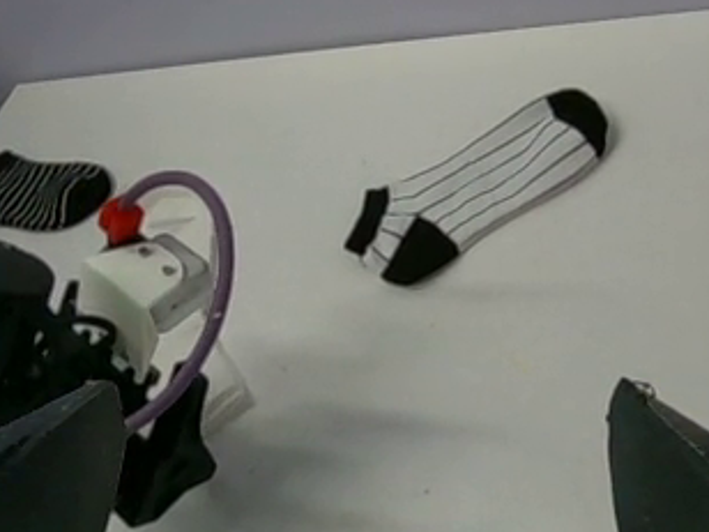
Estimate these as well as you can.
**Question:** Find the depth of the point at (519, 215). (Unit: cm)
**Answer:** It's roughly 63.0 cm from the lens.

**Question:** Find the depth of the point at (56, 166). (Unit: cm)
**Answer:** It's roughly 88.3 cm from the lens.

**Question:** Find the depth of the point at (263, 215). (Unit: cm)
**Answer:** It's roughly 73.4 cm from the lens.

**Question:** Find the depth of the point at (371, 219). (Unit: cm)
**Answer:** It's roughly 66.0 cm from the lens.

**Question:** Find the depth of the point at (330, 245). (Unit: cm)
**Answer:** It's roughly 68.4 cm from the lens.

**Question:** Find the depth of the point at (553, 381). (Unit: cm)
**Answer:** It's roughly 53.9 cm from the lens.

